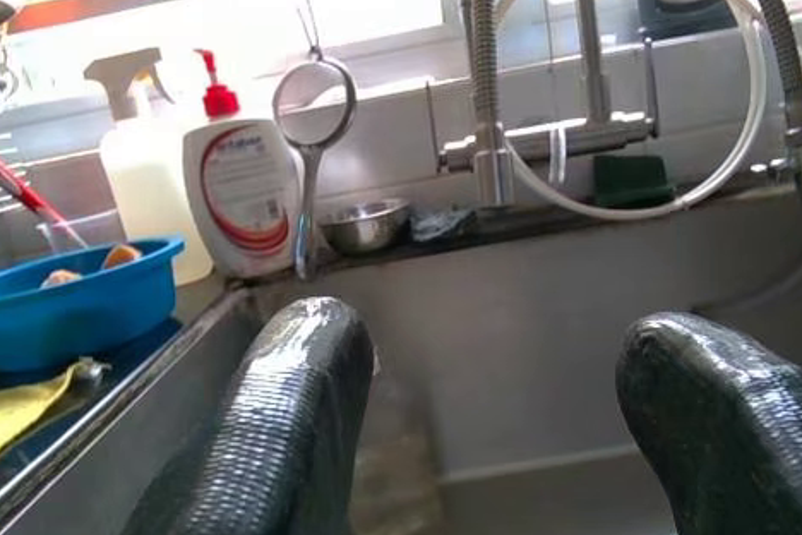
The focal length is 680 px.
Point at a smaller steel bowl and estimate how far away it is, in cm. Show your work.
Position in the image: (360, 228)
Edges: (326, 236), (408, 219)
Size in pixels = √((408 − 326)² + (236 − 219)²) = 84 px
Real size ≈ 7.4 cm
Depth = focal length × real size / size in pixels = 680 × 7.4 / 84 = 59.9 cm
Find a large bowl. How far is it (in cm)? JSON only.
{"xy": [23, 326], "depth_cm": 41.8}
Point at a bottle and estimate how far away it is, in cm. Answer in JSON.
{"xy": [139, 148], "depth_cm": 59.2}
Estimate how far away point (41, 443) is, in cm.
32.4
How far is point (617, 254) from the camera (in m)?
0.600
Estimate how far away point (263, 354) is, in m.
0.077
